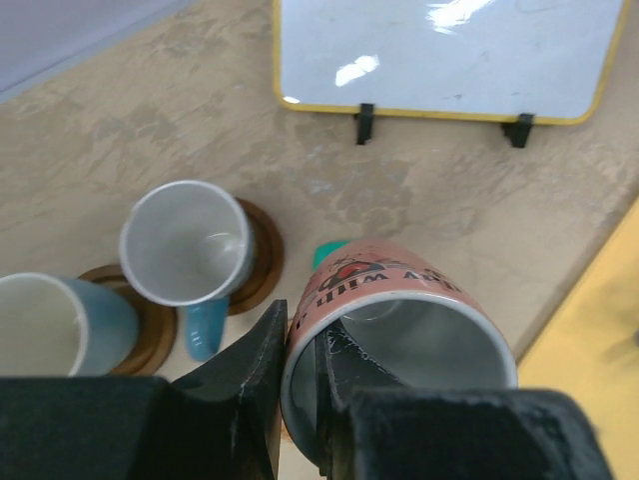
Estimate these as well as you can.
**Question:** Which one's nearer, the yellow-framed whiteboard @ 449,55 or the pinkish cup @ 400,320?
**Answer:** the pinkish cup

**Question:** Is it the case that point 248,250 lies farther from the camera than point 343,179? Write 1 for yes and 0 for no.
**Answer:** 0

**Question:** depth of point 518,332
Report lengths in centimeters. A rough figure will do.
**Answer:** 35 cm

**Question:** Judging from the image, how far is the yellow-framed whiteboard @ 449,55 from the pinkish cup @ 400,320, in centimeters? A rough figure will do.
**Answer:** 27 cm

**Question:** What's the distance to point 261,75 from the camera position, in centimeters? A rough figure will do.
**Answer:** 39 cm

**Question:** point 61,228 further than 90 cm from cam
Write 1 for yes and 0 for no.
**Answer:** 0

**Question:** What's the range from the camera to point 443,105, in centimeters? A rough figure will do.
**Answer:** 36 cm

